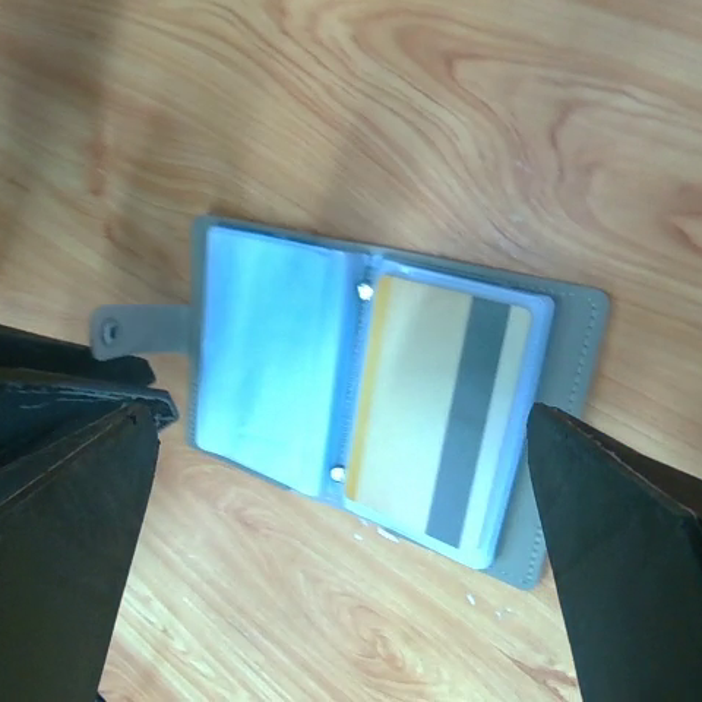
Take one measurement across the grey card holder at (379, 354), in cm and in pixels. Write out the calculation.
Actual size: about 9.9 cm
Edges: (303, 493), (369, 246)
Apparent size = sqrt((369 - 303)^2 + (493 - 246)^2) = 256 px
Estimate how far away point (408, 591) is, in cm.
24.2
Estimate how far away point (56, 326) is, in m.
0.33
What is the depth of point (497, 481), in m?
0.20
